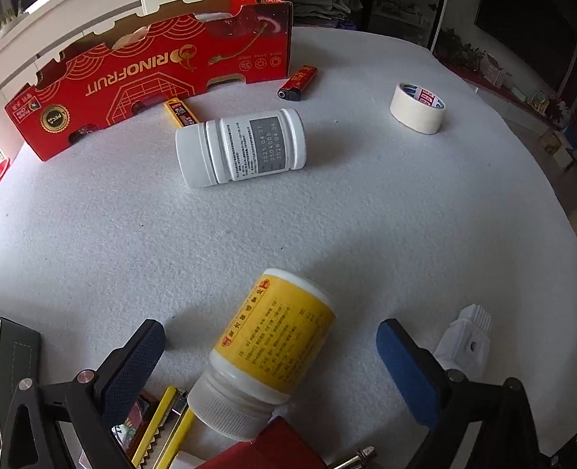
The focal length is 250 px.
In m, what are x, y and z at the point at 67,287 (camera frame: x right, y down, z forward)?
(-0.136, 0.031, 0.108)

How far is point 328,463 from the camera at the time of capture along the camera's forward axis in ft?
0.254

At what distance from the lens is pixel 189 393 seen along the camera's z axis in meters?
0.072

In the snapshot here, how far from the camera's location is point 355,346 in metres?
0.107

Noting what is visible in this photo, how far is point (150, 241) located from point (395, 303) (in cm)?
13.9

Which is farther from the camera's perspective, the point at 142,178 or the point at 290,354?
the point at 142,178

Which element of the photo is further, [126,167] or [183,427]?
[126,167]

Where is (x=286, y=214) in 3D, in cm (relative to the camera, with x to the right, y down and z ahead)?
(-0.1, -1.1, 14.2)

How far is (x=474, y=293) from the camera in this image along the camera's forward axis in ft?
0.404

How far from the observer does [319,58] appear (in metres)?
0.270

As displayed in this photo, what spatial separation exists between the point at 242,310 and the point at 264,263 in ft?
0.138

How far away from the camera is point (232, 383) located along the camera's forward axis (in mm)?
69

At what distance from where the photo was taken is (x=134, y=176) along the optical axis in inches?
6.03

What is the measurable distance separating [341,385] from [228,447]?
6.0cm

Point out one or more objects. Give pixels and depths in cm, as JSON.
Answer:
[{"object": "yellow-labelled white bottle", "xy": [276, 340], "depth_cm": 7.5}, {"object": "red cardboard box", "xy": [145, 78], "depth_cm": 16.8}, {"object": "red pack", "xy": [252, 467], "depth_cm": 6.4}]

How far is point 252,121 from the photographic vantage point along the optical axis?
124 mm

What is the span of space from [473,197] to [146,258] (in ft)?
0.784

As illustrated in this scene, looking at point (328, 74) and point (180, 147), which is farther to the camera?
point (328, 74)
